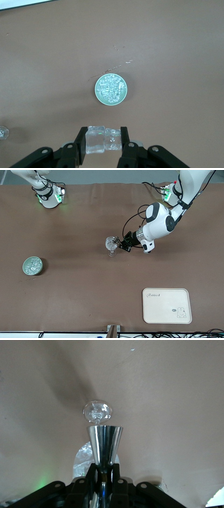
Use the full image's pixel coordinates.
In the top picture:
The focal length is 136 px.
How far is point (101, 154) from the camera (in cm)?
64.9
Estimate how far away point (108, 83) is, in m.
0.585
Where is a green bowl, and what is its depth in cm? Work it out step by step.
Pixel: (110, 89)
Edges: (94, 89), (127, 89)
Apparent span = 127 - 94 = 33 px
Physical span ≈ 13.6 cm
Distance = focal length · physical span / apparent span = 136 · 13.6 / 33 = 56.0 cm
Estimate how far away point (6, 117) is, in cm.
63.4
